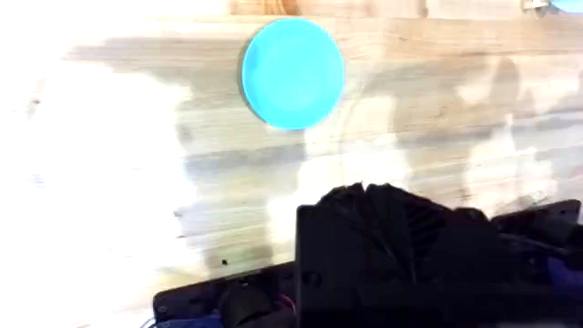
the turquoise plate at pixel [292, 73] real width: 4.5 inches.
